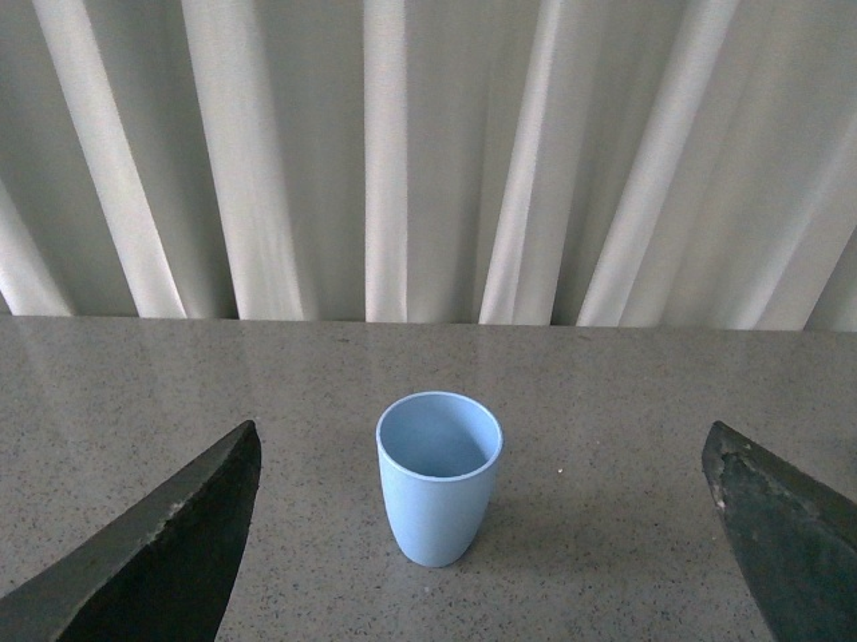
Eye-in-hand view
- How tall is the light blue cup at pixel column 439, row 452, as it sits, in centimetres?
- 10.6 cm
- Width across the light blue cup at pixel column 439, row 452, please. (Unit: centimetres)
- 6.8 cm
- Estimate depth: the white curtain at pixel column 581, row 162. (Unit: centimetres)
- 55.1 cm
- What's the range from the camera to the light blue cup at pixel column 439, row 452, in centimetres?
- 39.2 cm
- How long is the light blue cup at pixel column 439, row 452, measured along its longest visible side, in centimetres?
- 12.0 cm
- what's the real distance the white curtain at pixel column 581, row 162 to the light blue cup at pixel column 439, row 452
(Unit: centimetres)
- 34.2 cm
